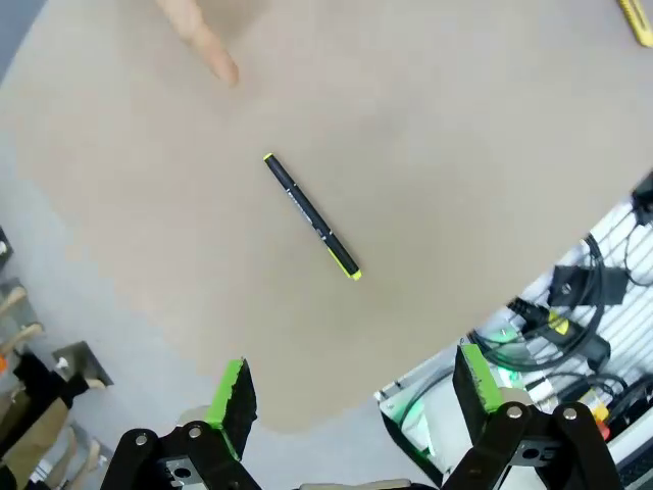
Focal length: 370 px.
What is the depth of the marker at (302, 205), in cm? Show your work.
Real size ~ 13.4 cm
Endpoints: (266, 156), (358, 279)
Size in pixels = sqrt((358 - 266)**2 + (279 - 156)**2) = 154 px
Distance from the camera = focal length * real size / size in pixels = 370 * 13.4 / 154 = 32.2 cm
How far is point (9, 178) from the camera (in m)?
1.330
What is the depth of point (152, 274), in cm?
36.0
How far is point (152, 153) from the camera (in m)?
0.318
